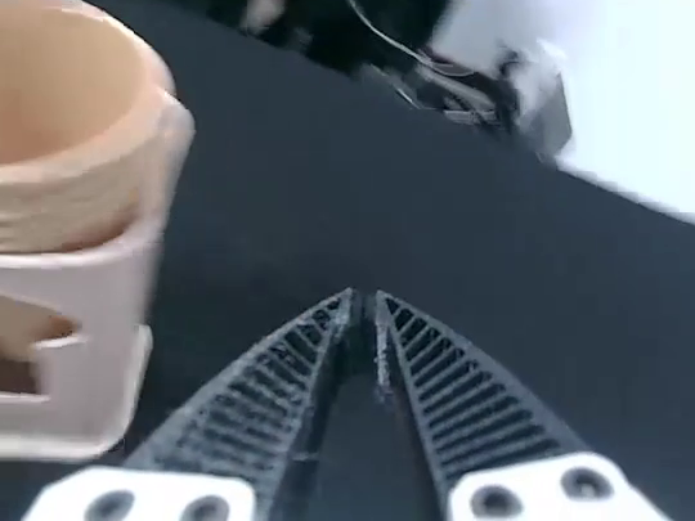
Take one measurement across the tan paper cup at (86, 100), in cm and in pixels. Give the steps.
Actual size ~ 7.4 cm
Edges: (86, 4), (86, 246)
Size in the image = 246 - 4 = 242 px
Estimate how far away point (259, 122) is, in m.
0.41
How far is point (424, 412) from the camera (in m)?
0.10
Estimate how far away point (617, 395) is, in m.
0.38
